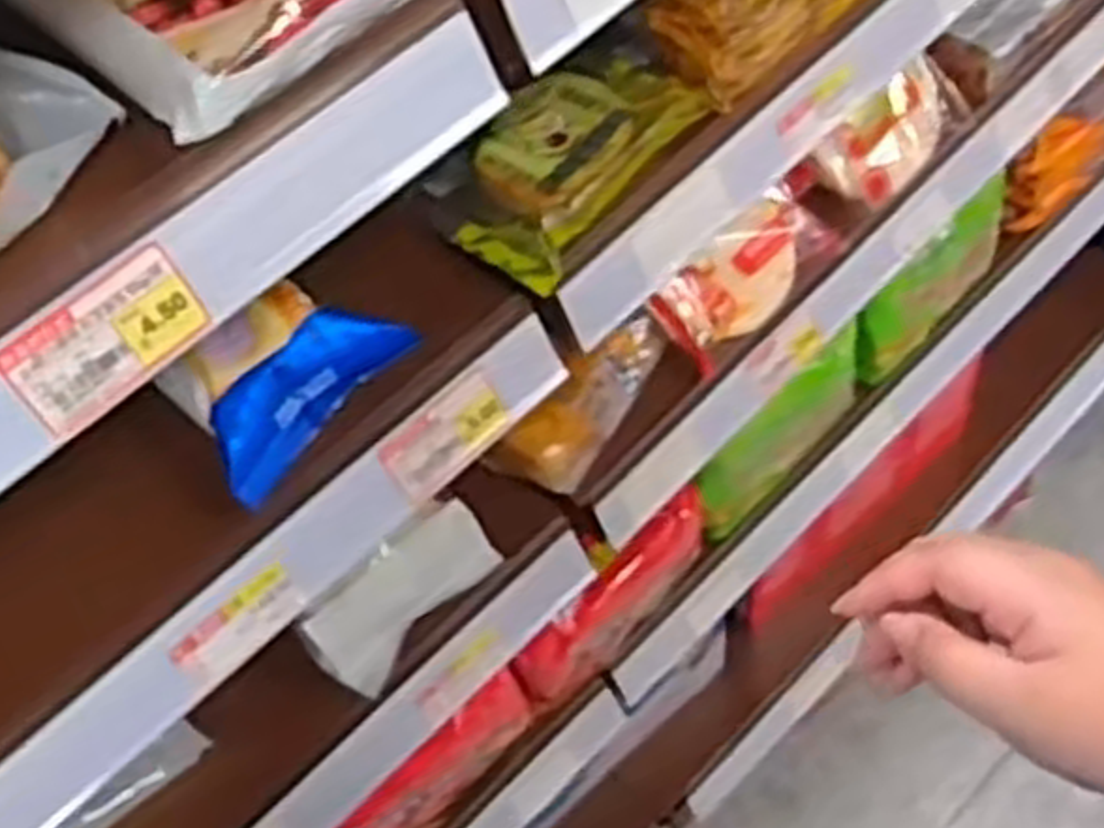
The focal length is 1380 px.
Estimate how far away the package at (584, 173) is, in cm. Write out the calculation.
Endpoints: (651, 61), (472, 259)
Real size ~ 14.3 cm
Size in pixels = sqrt((651 - 472)**2 + (259 - 61)**2) = 267 px
Distance = focal length * real size / size in pixels = 1380 * 14.3 / 267 = 73.9 cm
